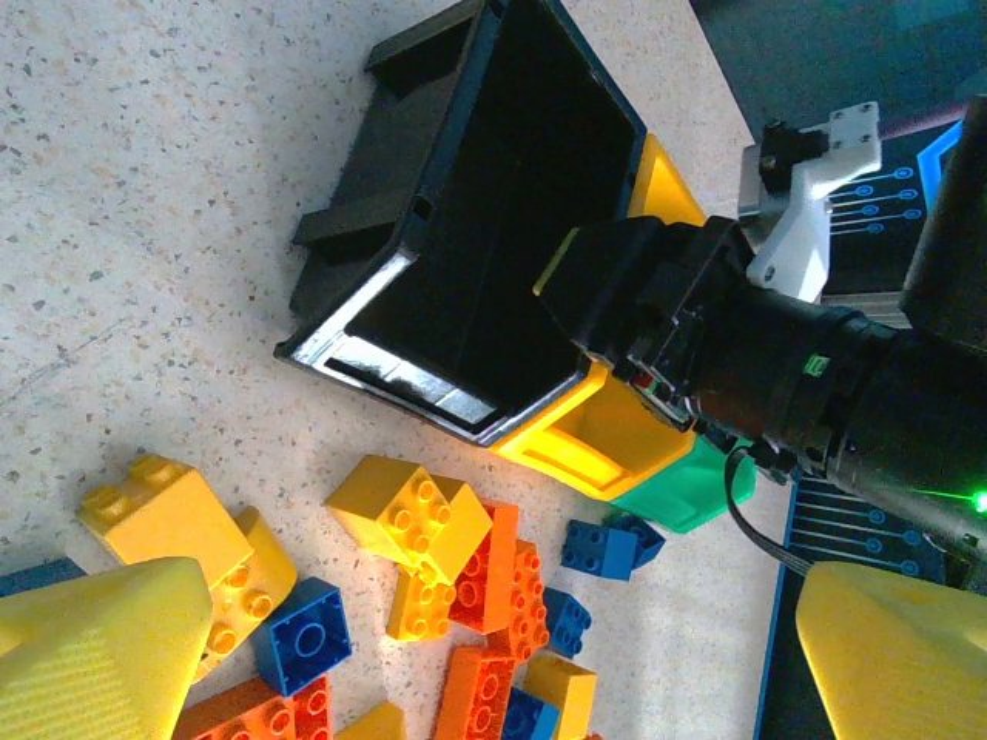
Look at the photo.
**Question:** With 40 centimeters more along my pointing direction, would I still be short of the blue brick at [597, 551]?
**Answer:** No.

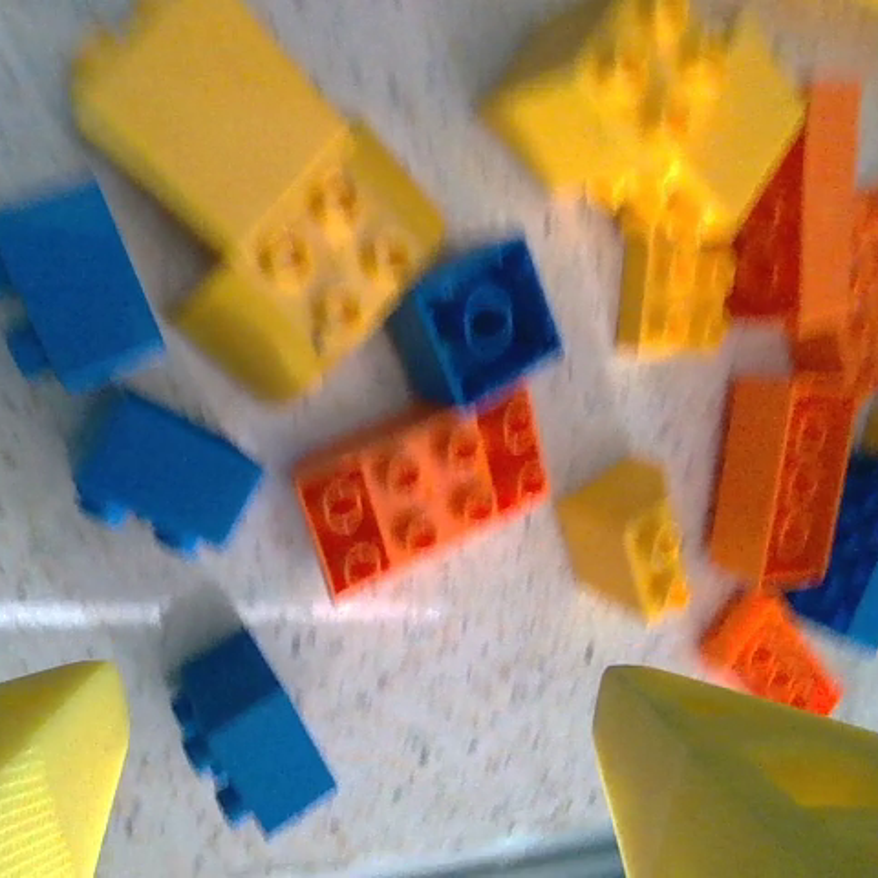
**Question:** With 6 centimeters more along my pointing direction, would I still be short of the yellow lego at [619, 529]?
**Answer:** Yes.

